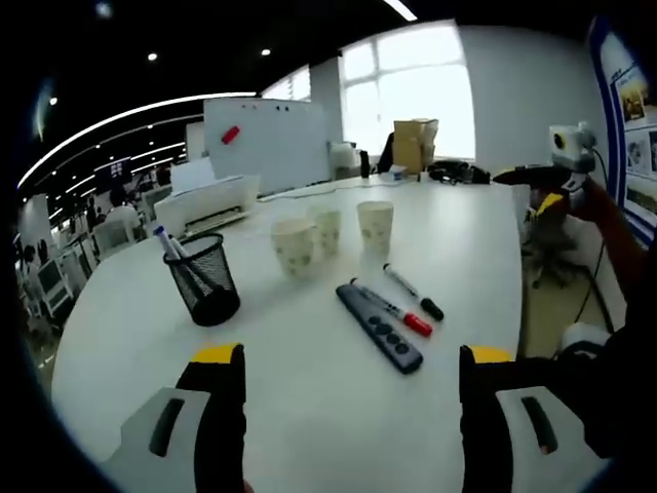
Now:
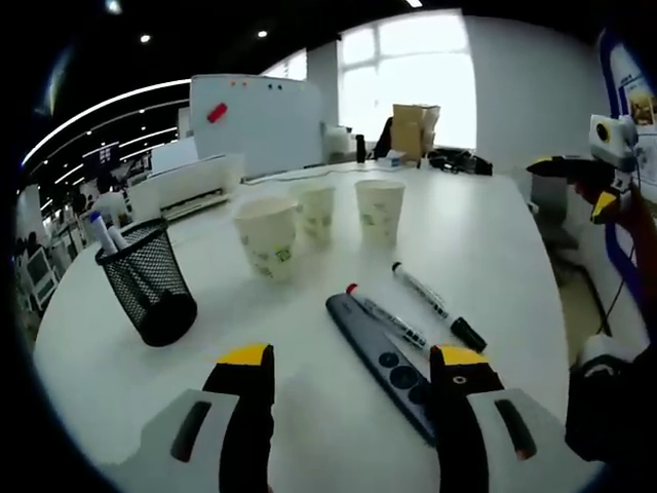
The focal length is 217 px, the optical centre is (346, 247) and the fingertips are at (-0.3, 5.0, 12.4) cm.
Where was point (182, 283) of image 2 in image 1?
[230, 282]
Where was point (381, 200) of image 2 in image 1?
[376, 219]
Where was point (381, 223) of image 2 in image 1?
[376, 236]
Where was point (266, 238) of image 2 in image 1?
[293, 249]
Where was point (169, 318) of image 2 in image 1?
[222, 305]
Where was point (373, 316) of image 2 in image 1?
[367, 298]
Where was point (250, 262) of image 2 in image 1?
[282, 264]
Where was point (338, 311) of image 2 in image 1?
[344, 295]
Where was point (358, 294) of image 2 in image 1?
[358, 284]
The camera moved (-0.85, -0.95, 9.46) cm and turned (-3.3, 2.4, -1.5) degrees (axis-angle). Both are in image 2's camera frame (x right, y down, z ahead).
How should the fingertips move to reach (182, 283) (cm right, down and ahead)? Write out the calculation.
In image 1: (230, 282)
Lens distortion: too large to triangulate
Depth by eye ≈ 16.3 cm
Right of the camera ≈ -16.0 cm
Down from the camera ≈ 3.6 cm
Offset = (right, down, depth) − fingertips = (-16.0, 3.6, 16.3) − (-0.3, 5.0, 12.4) = (-15.7, -1.4, 3.9) cm
Would the fingertips close on that exact spot? no
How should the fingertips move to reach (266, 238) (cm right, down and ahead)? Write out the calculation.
In image 1: (293, 249)
Lens distortion: too large to triangulate
Depth by eye ≈ 19.4 cm
Right of the camera ≈ -7.6 cm
Down from the camera ≈ -0.8 cm
Offset = (right, down, depth) − fingertips = (-7.6, -0.8, 19.4) − (-0.3, 5.0, 12.4) = (-7.3, -5.8, 7.0) cm
Would the fingertips close on that exact spot? no
